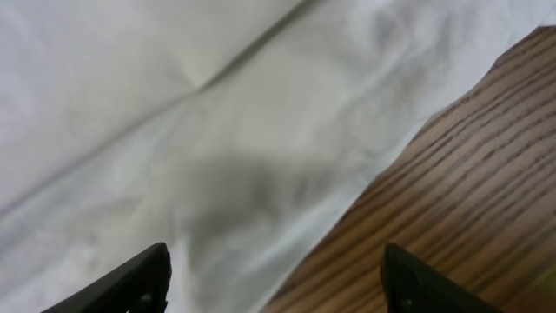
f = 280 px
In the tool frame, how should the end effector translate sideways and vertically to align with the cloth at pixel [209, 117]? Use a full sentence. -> The in-plane displacement from the gripper axis to the cloth at pixel [209, 117] amounts to 2.7 cm to the left and 3.7 cm up.
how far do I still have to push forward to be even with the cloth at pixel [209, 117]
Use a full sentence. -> The axial distance from the jaws to the cloth at pixel [209, 117] is 3.6 cm.
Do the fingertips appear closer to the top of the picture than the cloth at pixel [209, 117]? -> No.
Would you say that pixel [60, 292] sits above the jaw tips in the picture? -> No.
